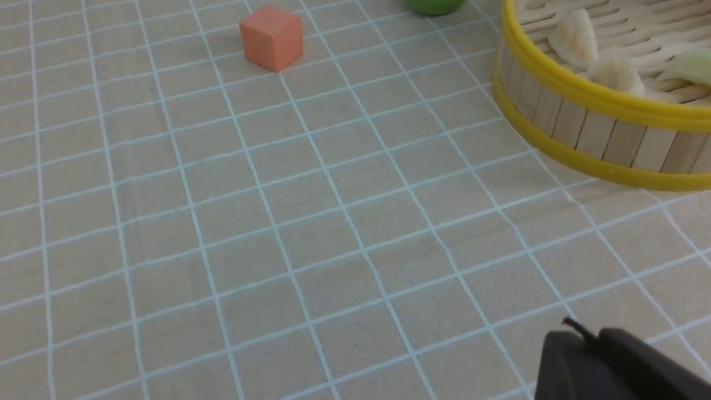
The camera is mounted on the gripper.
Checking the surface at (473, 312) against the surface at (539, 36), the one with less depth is the surface at (473, 312).
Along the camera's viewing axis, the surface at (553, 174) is 43.8 cm out.
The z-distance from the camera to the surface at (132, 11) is 58.7 cm.
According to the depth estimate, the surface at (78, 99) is 50.0 cm from the camera.
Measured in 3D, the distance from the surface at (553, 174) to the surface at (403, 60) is 16.5 cm.
